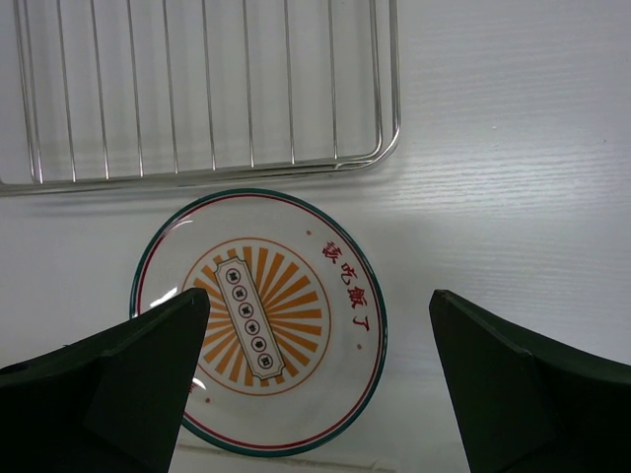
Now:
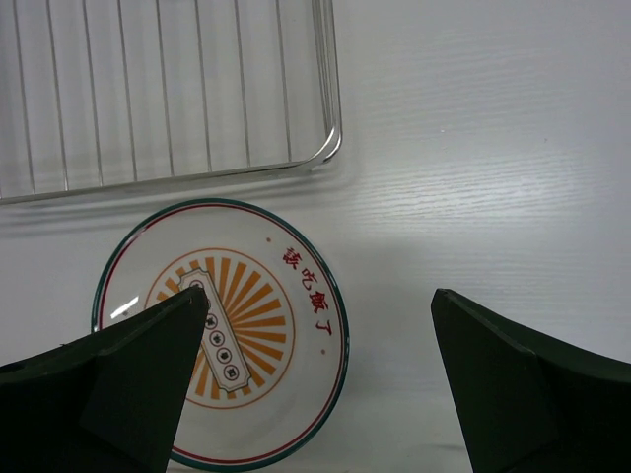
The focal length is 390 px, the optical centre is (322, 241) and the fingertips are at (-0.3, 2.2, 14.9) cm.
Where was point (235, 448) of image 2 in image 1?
[267, 434]
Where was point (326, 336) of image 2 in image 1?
[363, 331]
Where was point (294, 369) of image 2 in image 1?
[328, 361]
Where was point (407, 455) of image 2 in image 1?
[438, 450]
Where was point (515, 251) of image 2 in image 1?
[562, 255]
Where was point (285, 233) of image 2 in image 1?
[326, 226]
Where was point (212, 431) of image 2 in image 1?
[245, 416]
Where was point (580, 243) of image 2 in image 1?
out of view
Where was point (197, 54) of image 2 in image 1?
[242, 37]
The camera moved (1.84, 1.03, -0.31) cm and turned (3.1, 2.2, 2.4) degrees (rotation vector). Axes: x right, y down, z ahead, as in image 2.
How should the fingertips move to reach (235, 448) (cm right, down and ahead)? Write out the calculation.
In image 1: (267, 434)
Lens distortion: small
Without the rotation = (267, 434) rotated by (-3.1, -2.2, -2.4) degrees = (259, 465)
Disparity in x = 259 - 235 = 24 px
Pixels from centre = 259 - 322 = -63 px
Depth = (focal length · move right - pixels from centre · move ahead) / disparity = (390 · 1.84 - (-63) · (-0.31)) / 24 = (717.6 - 19.53) / 24 = 698.07 / 24 = 29.1 cm
Right of the camera ≈ -6.6 cm
Down from the camera ≈ 15.7 cm
From the fingertips = (right, down, depth) - fingertips = (-6.6, 15.7, 29.1) - (-0.3, 2.2, 14.9) = (-6.3, 13.5, 14.2) cm
Would the fingertips close on that exact spot? no
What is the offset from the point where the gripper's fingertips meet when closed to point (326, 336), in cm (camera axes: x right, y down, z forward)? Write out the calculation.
In image 1: (363, 331)
Lens distortion: small
Without the rotation = (363, 331) rotated by (-3.1, -2.2, -2.4) degrees = (353, 352)
Disparity in x = 353 - 326 = 27 px
Pixels from centre = 353 - 322 = 31 px
Depth = (focal length · move right - pixels from centre · move ahead) / disparity = (390 · 1.84 - 31 · (-0.31)) / 27 = (717.6 - (-9.61)) / 27 = 727.21 / 27 = 26.9 cm
Right of the camera = (x - centre x) · depth / focal length = (326 - 322) · 26.9 / 390 = 0.3 cm
Down from the camera = (y - centre y) · depth / focal length = (336 - 241) · 26.9 / 390 = 6.6 cm
From the fingertips = (right, down, depth) - fingertips = (0.3, 6.6, 26.9) - (-0.3, 2.2, 14.9) = (0.6, 4.4, 12.0) cm
Would the fingertips close on that exact spot? no
